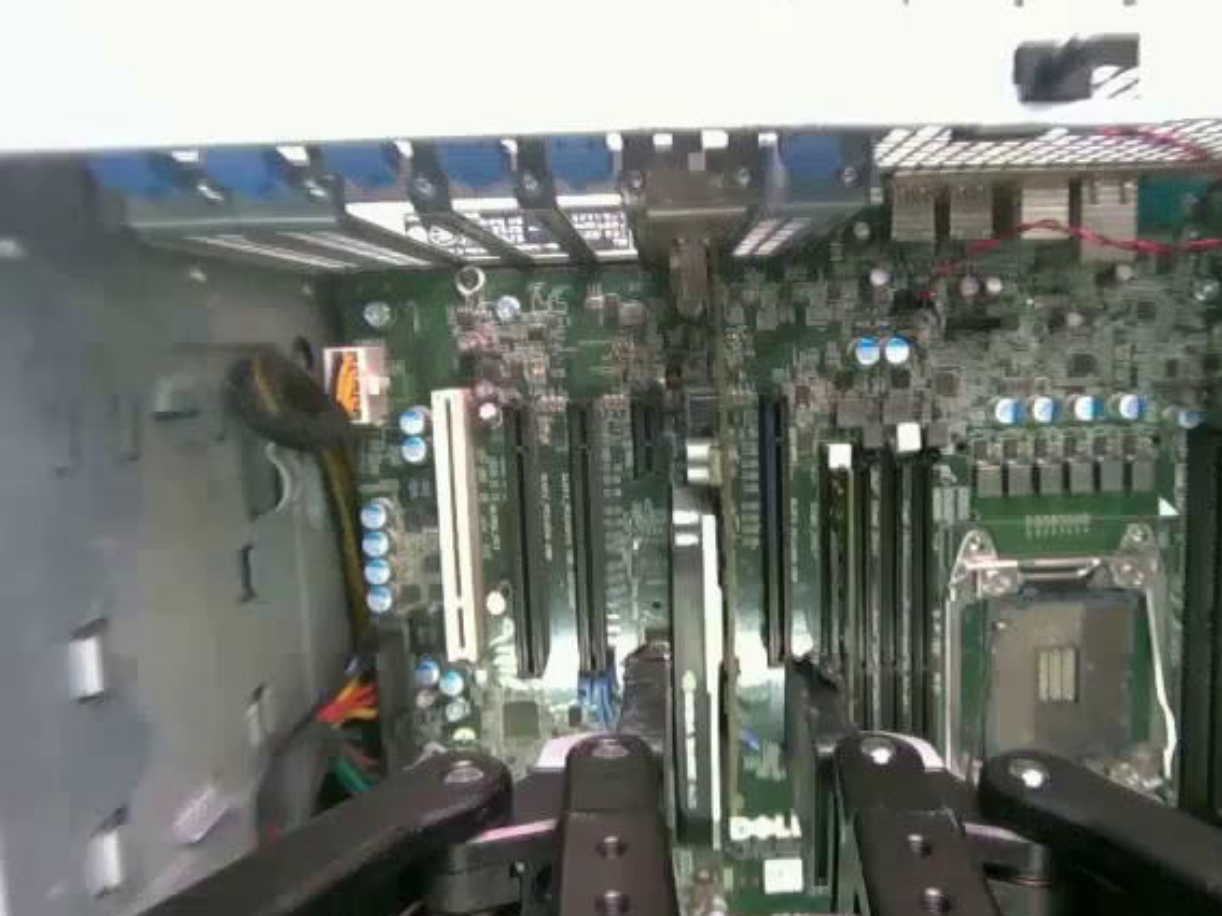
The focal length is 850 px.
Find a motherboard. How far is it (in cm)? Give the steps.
Pixel: (878, 455)
Endpoints: (373, 617), (1187, 494)
Apparent size = √((1187 - 373)² + (617 - 494)²) = 823 px
True size ≈ 27.4 cm
Distance = focal length × true size / apparent size = 850 × 27.4 / 823 = 28.3 cm
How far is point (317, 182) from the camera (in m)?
0.16
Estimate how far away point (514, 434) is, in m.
0.27
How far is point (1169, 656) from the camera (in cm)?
28.7
